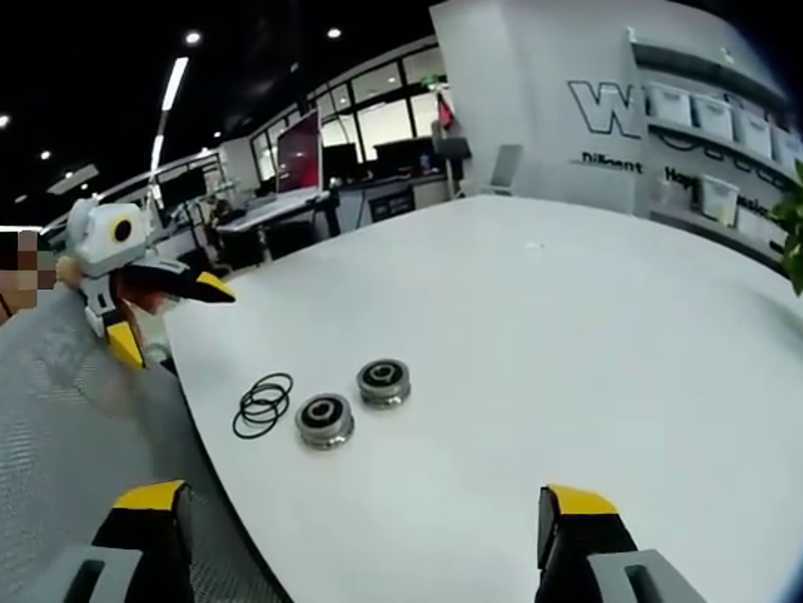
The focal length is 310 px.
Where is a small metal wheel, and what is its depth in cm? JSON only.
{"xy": [383, 379], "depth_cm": 23.7}
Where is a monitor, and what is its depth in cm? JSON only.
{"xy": [300, 141], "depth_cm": 74.4}
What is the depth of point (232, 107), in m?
3.405
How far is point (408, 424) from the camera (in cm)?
21.9
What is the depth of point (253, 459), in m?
0.212
